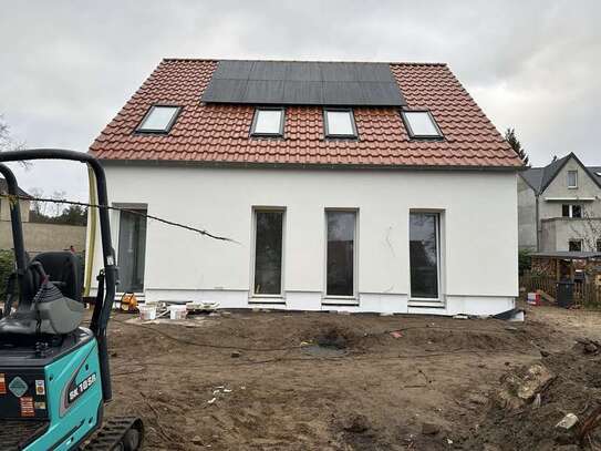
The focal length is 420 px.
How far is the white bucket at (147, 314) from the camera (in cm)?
798.4
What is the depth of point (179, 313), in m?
8.168
